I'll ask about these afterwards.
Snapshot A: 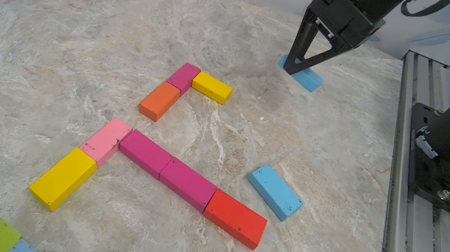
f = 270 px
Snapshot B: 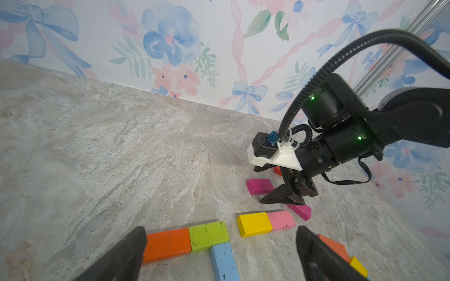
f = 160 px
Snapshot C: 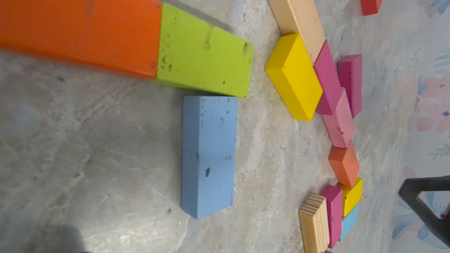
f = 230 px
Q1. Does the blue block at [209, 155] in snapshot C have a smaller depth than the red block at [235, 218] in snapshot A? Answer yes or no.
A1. Yes.

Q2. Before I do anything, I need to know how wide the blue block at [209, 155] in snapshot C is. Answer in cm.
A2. Roughly 3.0 centimetres.

